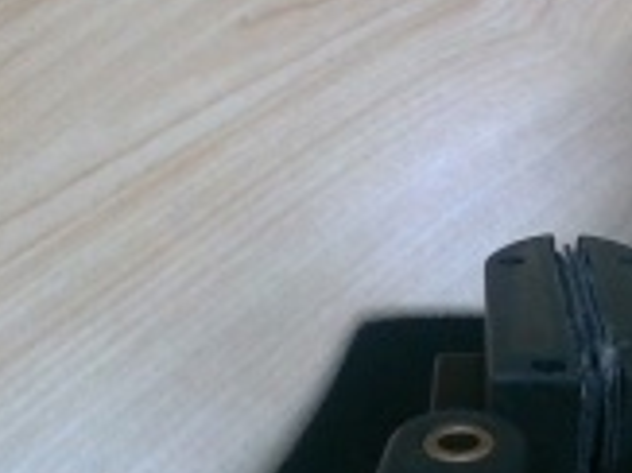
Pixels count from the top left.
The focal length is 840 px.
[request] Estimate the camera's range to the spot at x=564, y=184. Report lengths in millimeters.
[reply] Approximately 179 mm.
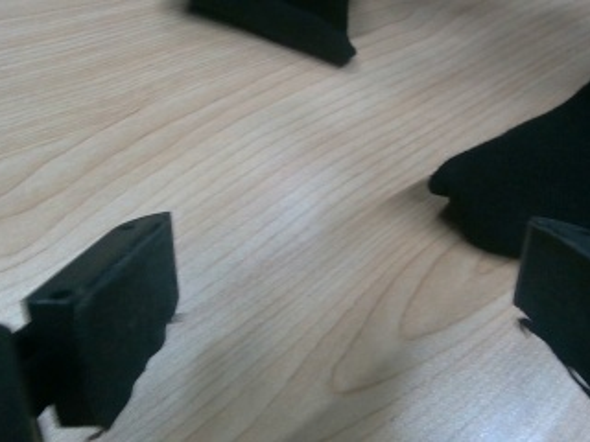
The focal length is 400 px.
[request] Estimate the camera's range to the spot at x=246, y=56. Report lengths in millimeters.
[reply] Approximately 193 mm.
